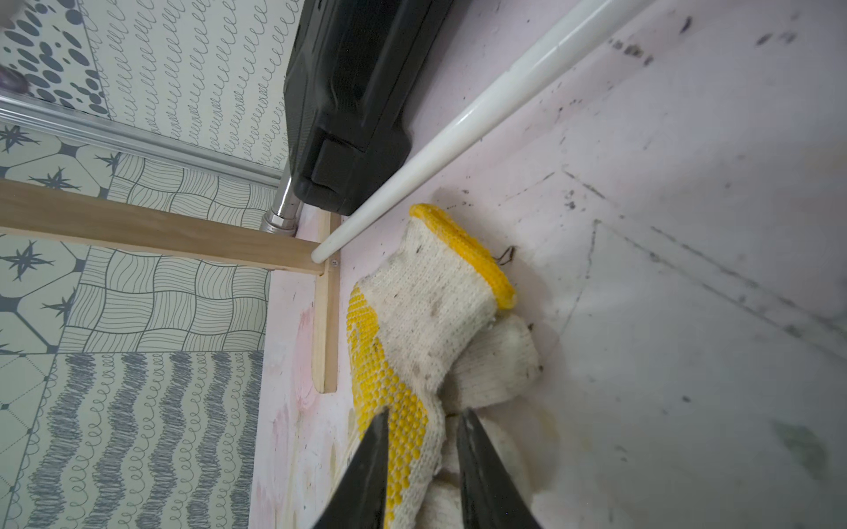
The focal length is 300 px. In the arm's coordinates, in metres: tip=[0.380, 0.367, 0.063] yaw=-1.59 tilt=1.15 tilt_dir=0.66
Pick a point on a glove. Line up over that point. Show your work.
Glove: pixel (425, 310)
Spot straight below the gripper: (510, 415)
Offset right in the picture: about -0.024 m
Offset up in the picture: about 0.041 m
Picture right, in the arm's axes = (cos(yaw), sin(yaw)) = (cos(-1.59), sin(-1.59)) = (-0.019, -1.000)
Picture up, in the arm's axes = (-sin(yaw), cos(yaw)) = (1.000, -0.019)
Move = offset right * picture right + offset up * picture up = -0.024 * (-0.019, -1.000) + 0.041 * (1.000, -0.019) = (0.041, 0.023) m
Goal = tip + move = (0.380, 0.367) + (0.041, 0.023) = (0.421, 0.390) m
Distance to move = sqrt(0.041^2 + 0.023^2) = 0.047 m
Lined up before moving (within 0.02 m)? 0.047 >= 0.02, so no
